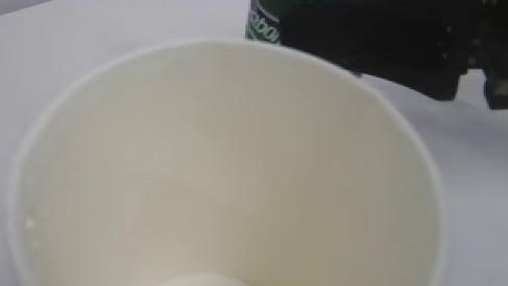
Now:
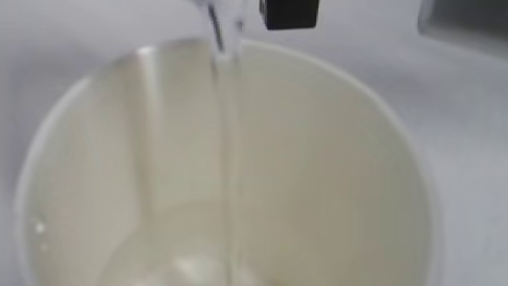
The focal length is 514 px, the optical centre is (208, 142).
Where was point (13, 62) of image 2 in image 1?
[55, 80]
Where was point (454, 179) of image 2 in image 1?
[461, 213]
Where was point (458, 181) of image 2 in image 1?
[465, 215]
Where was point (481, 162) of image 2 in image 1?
[488, 199]
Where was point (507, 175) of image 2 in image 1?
out of view
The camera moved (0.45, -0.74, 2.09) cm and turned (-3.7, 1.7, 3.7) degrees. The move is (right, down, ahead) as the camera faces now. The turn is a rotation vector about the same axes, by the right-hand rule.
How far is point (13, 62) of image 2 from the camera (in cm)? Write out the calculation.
Same point in image 1: (55, 80)
Lens distortion: small
Corrected for the turn = (55, 80) rotated by (3.7, -1.7, -3.7) degrees = (32, 56)
Disparity in x = 32 − 13 = 19 px
Pixels from centre = 32 − 208 = -176 px
Depth = (focal length × move right − pixels from centre × move ahead) / disparity = (514 × 0.45 − (-176) × 2.09) / 19 = (231.3 − (-367.84)) / 19 = 599.14 / 19 = 31.5 cm
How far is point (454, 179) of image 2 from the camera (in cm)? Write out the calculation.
Same point in image 1: (461, 213)
Lens distortion: small
Corrected for the turn = (461, 213) rotated by (3.7, -1.7, -3.7) degrees = (444, 163)
Disparity in y = 163 − 179 = -16 px
Pixels from centre = 163 − 142 = 21 px
Depth = (focal length × move down − pixels from centre × move ahead) / disparity = (514 × (-0.74) − 21 × 2.09) / (-16) = (-380.36 − 43.89) / (-16) = -424.25 / (-16) = 26.5 cm
